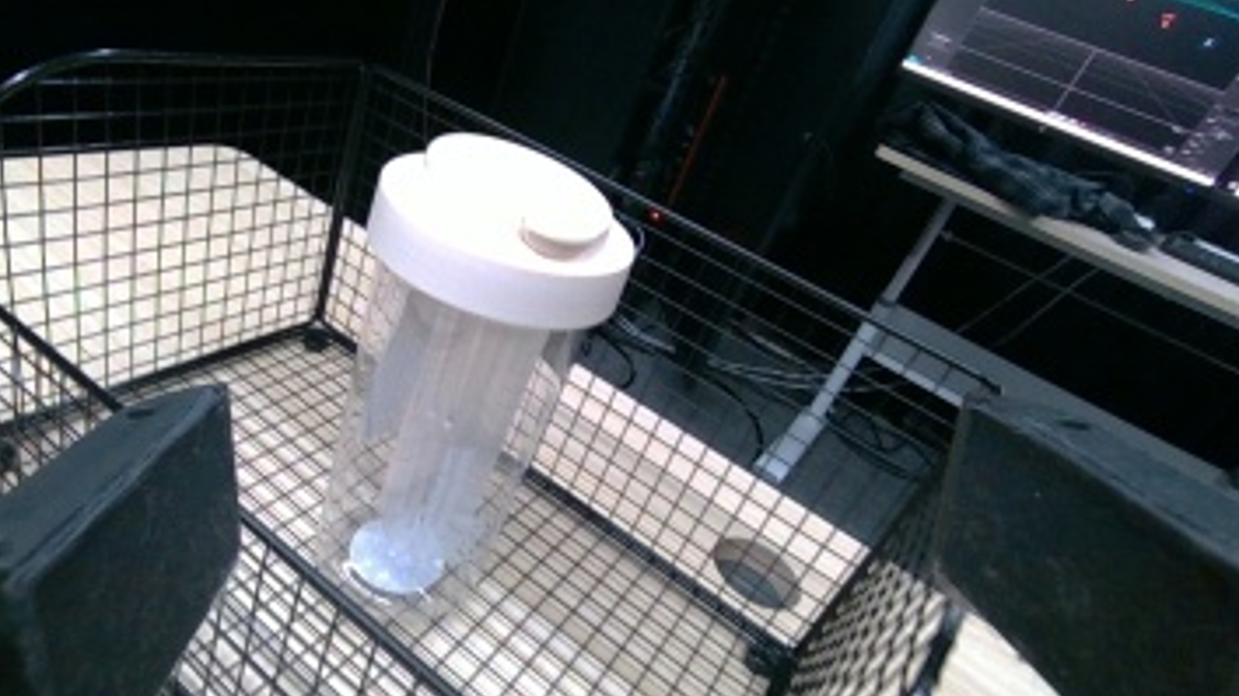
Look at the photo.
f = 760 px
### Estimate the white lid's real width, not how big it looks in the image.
That'd be about 7.8 cm.

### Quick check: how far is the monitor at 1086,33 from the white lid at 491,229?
183.0 cm

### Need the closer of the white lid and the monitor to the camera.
The closer one is the white lid.

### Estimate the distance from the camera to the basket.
I'd estimate 36.1 cm.

